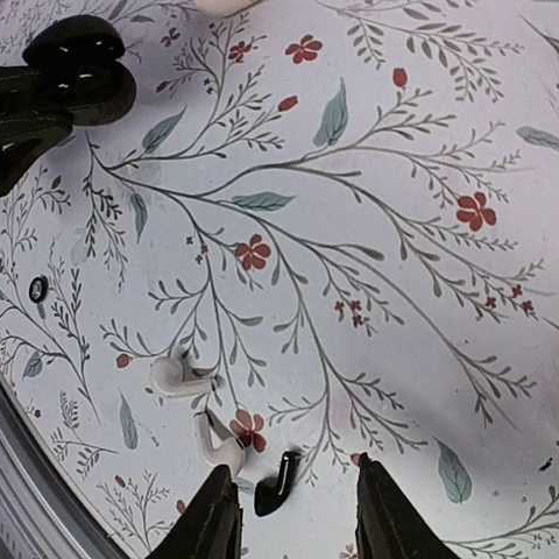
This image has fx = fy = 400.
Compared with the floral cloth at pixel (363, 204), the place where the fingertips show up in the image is lower.
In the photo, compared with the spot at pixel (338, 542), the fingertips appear higher.
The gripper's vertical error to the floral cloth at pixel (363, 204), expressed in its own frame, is 5.0 centimeters up.
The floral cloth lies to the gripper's right.
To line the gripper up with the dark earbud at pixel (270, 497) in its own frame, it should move 1.0 centimeters left and 5.9 centimeters down.
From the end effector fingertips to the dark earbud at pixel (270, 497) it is 6.8 centimeters.
